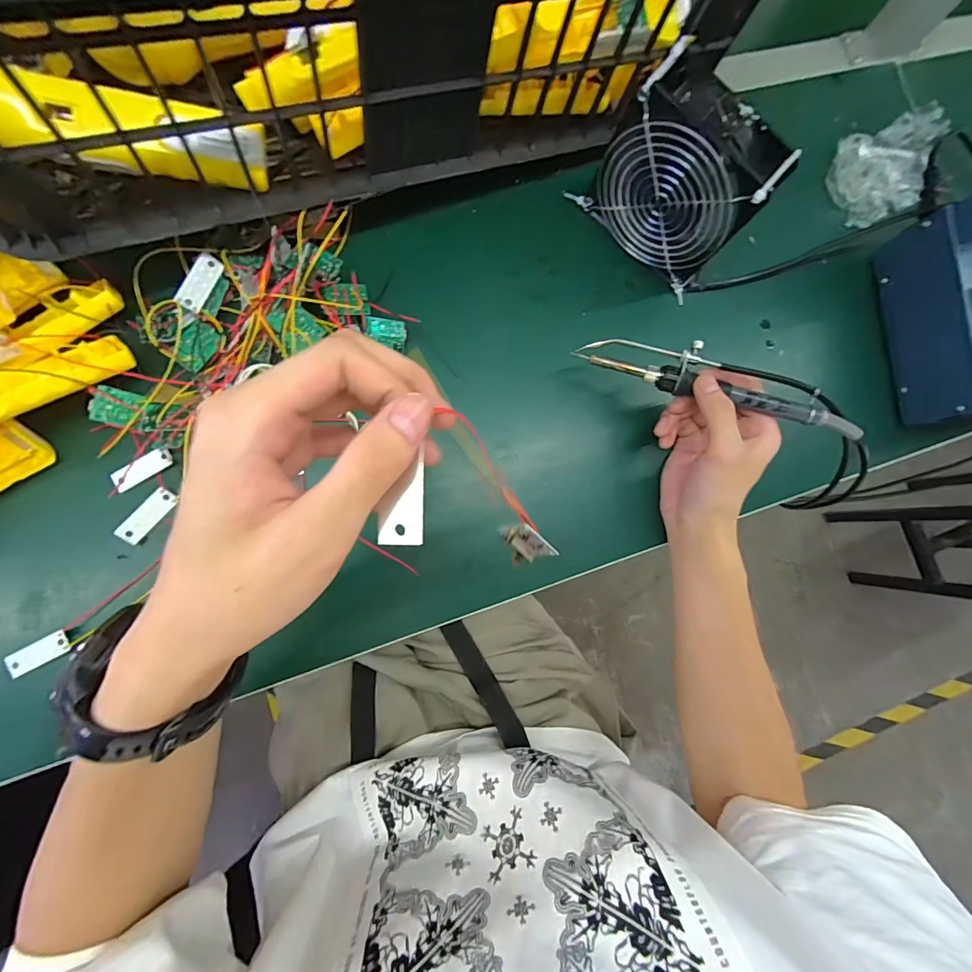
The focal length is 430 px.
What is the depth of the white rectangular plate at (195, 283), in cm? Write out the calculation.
Edges: (214, 257), (184, 309)
Real span ≈ 4.6 cm
Span in the image = sqrt((214 - 184)^2 + (309 - 257)^2) = 60 px
Distance = focal length * real span / span in the image = 430 * 4.6 / 60 = 33.0 cm
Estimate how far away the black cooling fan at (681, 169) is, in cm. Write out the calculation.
Edges: (739, 100), (622, 250)
Real span ≈ 15.0 cm
Span in the image = sqrt((739 - 622)^2 + (250 - 100)^2) = 190 px
Distance = focal length * real span / span in the image = 430 * 15.0 / 190 = 33.9 cm
